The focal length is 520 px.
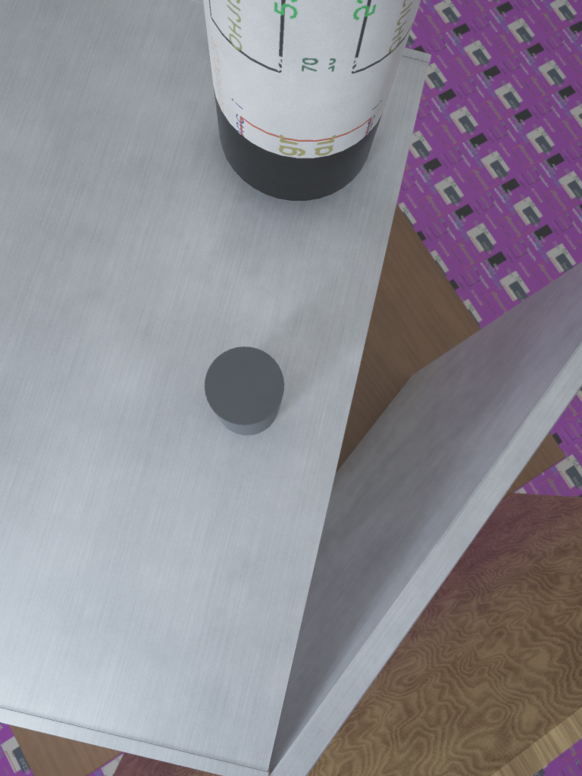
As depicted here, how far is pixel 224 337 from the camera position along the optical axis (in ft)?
0.91

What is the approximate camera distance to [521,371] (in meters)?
0.35

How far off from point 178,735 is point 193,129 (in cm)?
31.3

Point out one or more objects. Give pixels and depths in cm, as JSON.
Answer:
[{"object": "cylinder", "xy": [245, 389], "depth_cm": 21.7}]

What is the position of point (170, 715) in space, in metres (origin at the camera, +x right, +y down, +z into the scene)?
(-0.056, 0.153, 0.244)

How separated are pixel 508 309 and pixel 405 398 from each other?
1039mm

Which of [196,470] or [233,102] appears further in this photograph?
[196,470]

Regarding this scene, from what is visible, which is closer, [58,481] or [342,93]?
[342,93]

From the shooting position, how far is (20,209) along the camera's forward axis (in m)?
0.28

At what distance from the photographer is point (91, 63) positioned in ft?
0.98

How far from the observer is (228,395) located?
8.52 inches

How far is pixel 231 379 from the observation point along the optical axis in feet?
0.71

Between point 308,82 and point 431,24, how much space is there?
1.98 metres

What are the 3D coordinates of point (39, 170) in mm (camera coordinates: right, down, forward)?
(-138, -119, 286)

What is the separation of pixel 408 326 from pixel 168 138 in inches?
25.92

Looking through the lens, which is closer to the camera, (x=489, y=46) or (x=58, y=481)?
(x=58, y=481)

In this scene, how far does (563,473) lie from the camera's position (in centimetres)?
153.8

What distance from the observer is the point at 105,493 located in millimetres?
259
